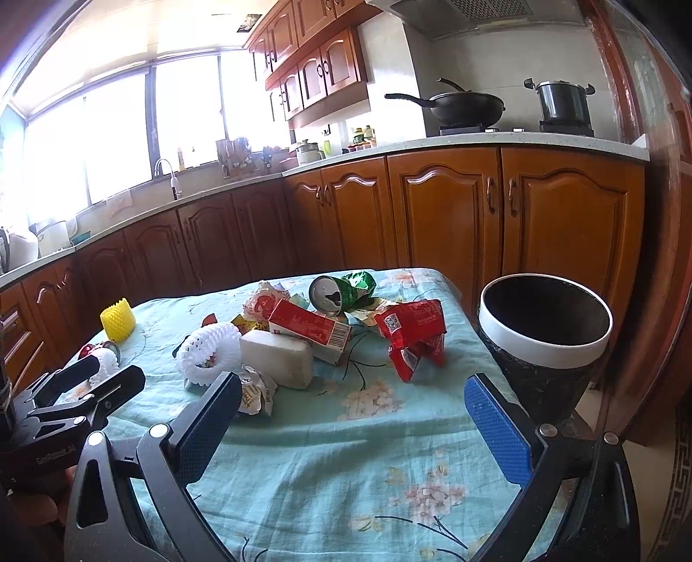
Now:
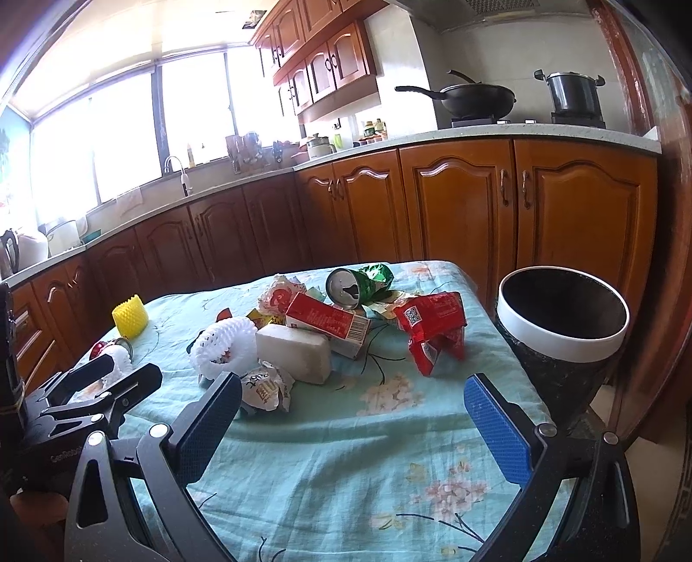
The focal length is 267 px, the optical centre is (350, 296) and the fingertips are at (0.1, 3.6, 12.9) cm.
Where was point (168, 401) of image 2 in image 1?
[154, 404]
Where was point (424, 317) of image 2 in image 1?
[403, 324]
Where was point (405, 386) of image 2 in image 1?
[385, 391]
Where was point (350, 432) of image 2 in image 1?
[330, 436]
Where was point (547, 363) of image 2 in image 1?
[528, 370]
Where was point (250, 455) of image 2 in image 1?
[233, 457]
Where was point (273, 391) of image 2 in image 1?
[256, 395]
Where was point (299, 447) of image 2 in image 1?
[281, 450]
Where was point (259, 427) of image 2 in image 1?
[242, 431]
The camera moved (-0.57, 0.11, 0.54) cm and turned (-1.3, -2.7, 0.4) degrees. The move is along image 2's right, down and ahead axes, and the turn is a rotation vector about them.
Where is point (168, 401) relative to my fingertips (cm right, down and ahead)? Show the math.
Match in image 1: (154, 404)
Lens distortion: too large to triangulate
Depth by eye ≈ 24.9 cm
Right of the camera ≈ -22.1 cm
Down from the camera ≈ 12.8 cm
From the fingertips = (right, down, depth) − fingertips = (-22.1, 12.8, 24.9) − (0.1, 3.6, 12.9) = (-22.2, 9.2, 12.0) cm
Between the fingers? no
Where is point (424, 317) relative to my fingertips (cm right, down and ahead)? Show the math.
Match in image 1: (403, 324)
Lens distortion: small
With the camera's turn undone = (403, 324) rotated by (1.3, 2.7, -0.4) degrees = (416, 318)
Shift in x = 416 − 424 = -8 px, too small to triangulate
Depth by eye ≈ 22.7 cm
Right of the camera ≈ 6.4 cm
Down from the camera ≈ 1.9 cm
From the fingertips = (right, down, depth) − fingertips = (6.4, 1.9, 22.7) − (0.1, 3.6, 12.9) = (6.3, -1.7, 9.8) cm
Between the fingers? no
